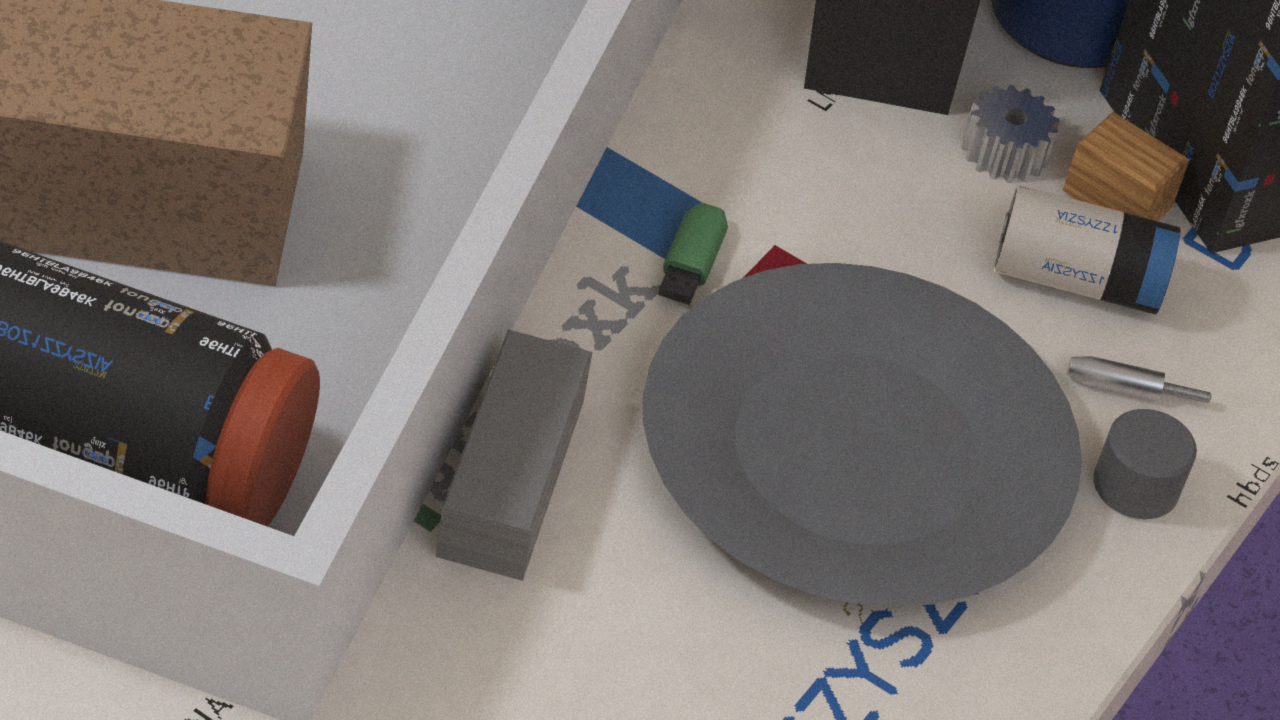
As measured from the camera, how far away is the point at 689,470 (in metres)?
1.073

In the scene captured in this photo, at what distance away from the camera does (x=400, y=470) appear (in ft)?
3.303

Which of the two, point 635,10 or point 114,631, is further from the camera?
point 635,10

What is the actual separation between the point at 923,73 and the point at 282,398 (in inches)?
12.76

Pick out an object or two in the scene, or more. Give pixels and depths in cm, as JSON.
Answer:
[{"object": "gear", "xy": [1010, 133], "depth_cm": 119.2}, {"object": "block", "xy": [1125, 170], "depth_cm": 117.4}]

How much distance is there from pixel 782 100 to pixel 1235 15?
177 mm

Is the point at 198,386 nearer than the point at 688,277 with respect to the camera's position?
Yes

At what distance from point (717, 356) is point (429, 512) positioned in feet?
0.394

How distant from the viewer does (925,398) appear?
111.9 cm

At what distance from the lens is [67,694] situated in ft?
3.271

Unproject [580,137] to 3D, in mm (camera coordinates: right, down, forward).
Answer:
(-21, -78, 1123)

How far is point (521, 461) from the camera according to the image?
104.6cm

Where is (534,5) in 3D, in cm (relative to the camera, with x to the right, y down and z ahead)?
(-4.1, -13.6, 122.7)

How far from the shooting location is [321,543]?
0.954 meters

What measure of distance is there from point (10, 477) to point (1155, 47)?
1.557ft

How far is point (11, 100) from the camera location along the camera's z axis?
1066 mm

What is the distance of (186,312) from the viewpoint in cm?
102.1

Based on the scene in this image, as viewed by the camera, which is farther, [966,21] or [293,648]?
[966,21]
